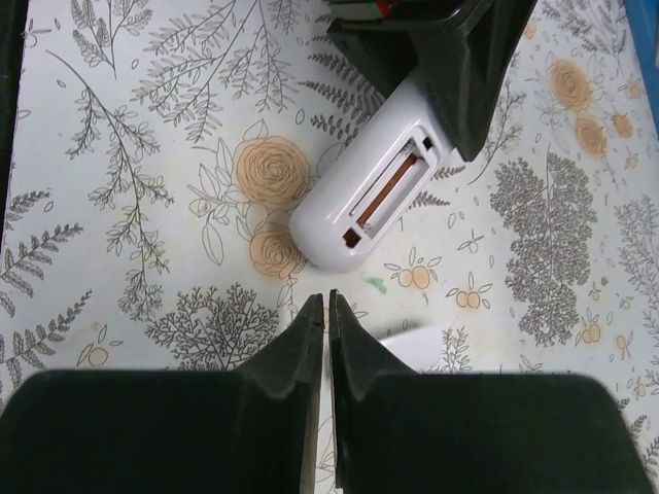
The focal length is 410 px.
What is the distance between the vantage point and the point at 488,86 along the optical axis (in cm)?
17.6

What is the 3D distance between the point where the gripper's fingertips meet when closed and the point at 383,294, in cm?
7.3

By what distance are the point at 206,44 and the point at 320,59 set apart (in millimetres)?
62

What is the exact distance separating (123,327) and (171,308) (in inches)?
0.83

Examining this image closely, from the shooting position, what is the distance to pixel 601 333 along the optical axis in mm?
262

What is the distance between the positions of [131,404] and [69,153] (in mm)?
185

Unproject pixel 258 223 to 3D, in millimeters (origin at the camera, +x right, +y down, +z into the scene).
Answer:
(-35, -14, 201)

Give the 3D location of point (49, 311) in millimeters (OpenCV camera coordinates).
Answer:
(-116, 25, 166)

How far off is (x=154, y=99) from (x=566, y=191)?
0.857ft

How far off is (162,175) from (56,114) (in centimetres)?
5.2

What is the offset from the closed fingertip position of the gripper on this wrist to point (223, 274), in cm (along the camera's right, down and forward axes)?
(-4.9, -0.8, 4.2)

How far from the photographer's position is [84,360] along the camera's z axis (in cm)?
16.7

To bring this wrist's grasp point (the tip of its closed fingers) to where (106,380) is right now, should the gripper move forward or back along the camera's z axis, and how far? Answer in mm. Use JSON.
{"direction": "back", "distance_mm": 115}

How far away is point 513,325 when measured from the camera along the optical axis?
0.788 ft

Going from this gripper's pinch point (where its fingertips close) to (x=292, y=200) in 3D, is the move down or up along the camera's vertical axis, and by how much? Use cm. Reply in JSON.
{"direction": "up", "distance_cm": 4.6}

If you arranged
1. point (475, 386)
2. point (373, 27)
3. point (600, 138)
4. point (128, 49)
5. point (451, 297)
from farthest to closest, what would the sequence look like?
1. point (600, 138)
2. point (451, 297)
3. point (128, 49)
4. point (373, 27)
5. point (475, 386)

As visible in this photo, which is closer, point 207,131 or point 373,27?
point 373,27

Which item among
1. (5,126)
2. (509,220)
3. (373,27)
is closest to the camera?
(373,27)

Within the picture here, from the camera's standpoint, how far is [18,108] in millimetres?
175

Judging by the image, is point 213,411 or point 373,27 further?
point 373,27

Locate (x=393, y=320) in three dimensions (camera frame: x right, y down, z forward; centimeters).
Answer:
(3.4, 3.7, 21.6)

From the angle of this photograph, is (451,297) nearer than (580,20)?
Yes

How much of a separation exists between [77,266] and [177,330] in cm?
5.0

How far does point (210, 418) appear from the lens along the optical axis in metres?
0.039

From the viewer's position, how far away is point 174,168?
0.192m

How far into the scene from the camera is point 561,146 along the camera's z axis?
0.919 feet

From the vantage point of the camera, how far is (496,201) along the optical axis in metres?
0.253
